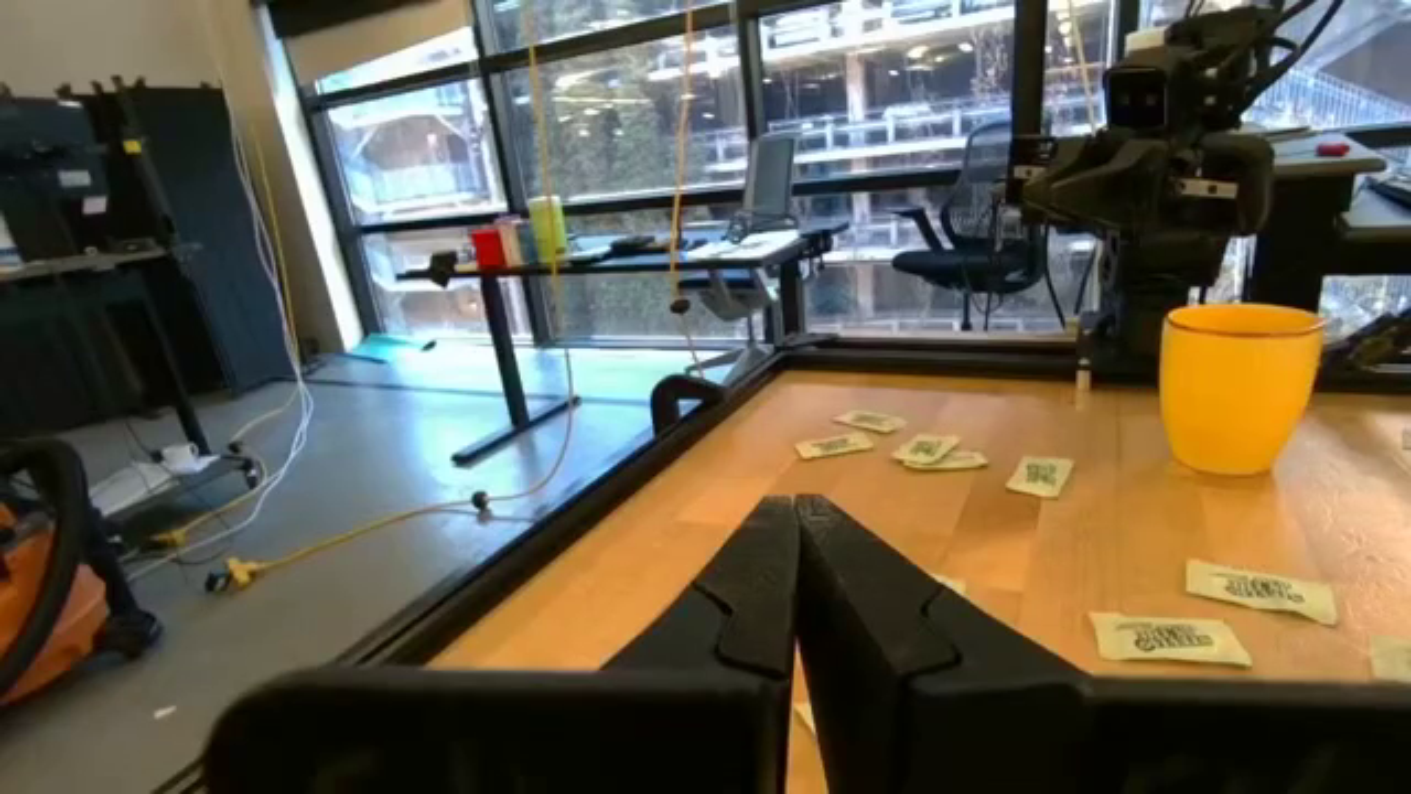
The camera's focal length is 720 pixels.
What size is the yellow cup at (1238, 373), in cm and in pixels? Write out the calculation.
Physical size ~ 12.6 cm
Edge pixels: (1231, 476), (1244, 302)
Size in pixels = sqrt((1244 - 1231)**2 + (476 - 302)**2) = 174 px
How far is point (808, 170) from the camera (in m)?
3.223
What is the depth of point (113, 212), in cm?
280.8
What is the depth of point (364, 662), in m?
0.377
